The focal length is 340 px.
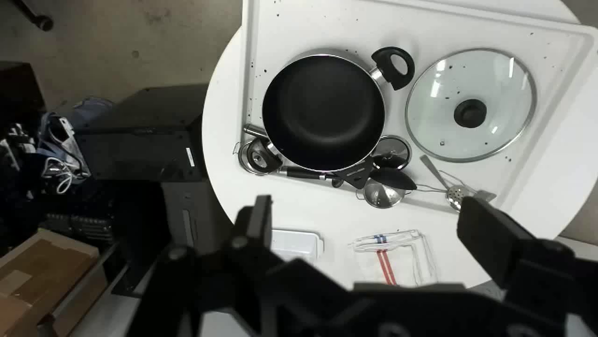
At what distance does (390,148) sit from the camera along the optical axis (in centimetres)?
80.8

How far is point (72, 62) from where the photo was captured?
1843 millimetres

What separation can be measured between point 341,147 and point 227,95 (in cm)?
30.1

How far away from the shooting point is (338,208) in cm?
93.6

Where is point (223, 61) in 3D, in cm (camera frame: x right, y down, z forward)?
(-17.7, -24.8, 78.8)

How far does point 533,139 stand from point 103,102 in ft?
6.549

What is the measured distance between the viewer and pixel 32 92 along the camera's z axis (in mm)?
1940

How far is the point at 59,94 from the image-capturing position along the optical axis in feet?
6.450

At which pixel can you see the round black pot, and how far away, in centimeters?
[324,112], 78.9 centimeters

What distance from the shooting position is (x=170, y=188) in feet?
5.388

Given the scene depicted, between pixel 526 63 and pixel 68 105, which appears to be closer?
pixel 526 63

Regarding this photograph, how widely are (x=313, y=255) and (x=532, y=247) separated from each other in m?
0.953

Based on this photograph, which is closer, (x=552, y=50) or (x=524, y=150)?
(x=552, y=50)

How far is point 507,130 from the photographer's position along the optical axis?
2.422 ft

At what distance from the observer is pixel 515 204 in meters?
0.818

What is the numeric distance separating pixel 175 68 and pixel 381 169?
1.334 m

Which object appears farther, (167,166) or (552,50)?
(167,166)

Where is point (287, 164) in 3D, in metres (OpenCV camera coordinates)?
(-0.035, -0.013, 0.899)
